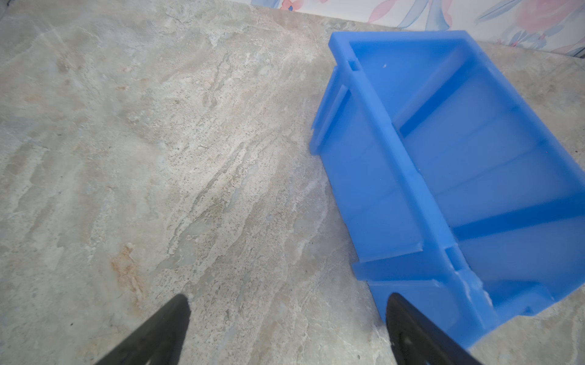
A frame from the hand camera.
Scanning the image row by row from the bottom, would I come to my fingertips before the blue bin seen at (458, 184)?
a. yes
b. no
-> a.
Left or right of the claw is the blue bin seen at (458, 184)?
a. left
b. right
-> b.
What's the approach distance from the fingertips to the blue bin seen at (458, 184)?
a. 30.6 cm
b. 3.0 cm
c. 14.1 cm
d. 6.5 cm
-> c.
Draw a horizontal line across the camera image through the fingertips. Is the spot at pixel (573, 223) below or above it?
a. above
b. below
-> a.
